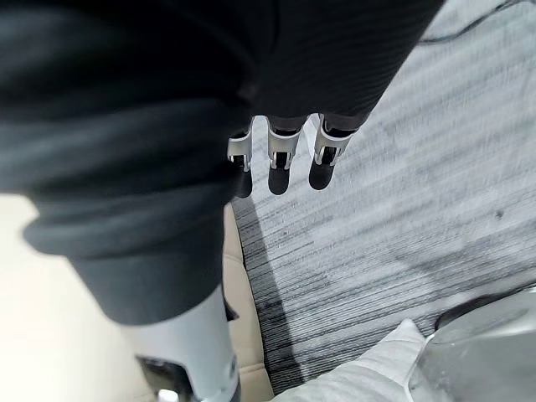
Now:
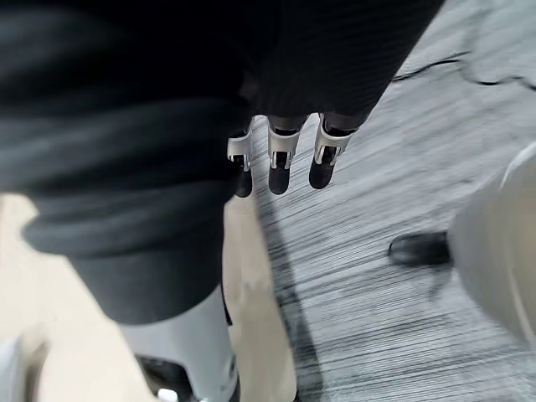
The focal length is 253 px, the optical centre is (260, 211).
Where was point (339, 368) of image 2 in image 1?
out of view
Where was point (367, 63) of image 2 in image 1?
on the gripper
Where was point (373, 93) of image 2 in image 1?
on the gripper
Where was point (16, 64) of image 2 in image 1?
on the gripper
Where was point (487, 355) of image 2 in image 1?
out of view
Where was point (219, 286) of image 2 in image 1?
on the gripper
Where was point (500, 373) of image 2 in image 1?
out of view
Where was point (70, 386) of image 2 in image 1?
out of view
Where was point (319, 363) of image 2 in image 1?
out of view
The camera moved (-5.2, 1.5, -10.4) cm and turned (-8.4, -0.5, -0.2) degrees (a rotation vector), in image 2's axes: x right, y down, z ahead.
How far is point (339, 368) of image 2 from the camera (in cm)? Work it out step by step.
Same point in image 1: out of view, so can't triangulate
Depth by eye ≈ 54.4 cm
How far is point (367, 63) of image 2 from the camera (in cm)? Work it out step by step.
Same point in image 1: it moves with the camera, so can't triangulate
Depth by eye ≈ 6.8 cm
